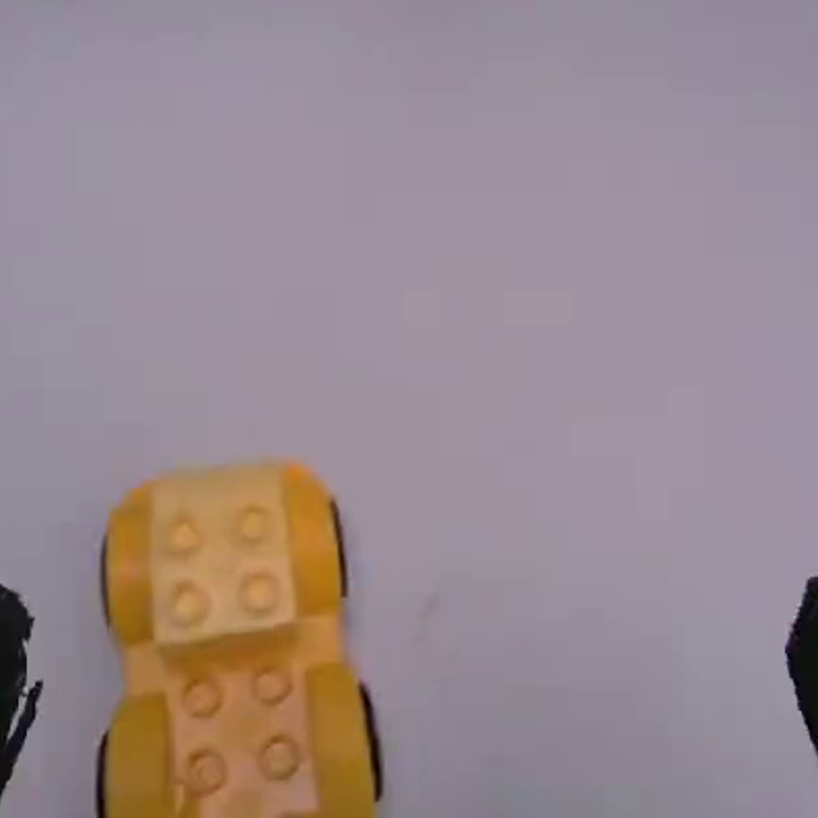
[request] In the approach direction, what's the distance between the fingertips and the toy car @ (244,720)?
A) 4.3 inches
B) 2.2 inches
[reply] B) 2.2 inches
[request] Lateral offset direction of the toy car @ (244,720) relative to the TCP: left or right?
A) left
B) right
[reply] A) left
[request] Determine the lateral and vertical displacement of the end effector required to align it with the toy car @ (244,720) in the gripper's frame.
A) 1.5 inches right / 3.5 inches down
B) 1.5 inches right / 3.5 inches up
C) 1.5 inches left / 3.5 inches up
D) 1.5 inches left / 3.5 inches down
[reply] D) 1.5 inches left / 3.5 inches down
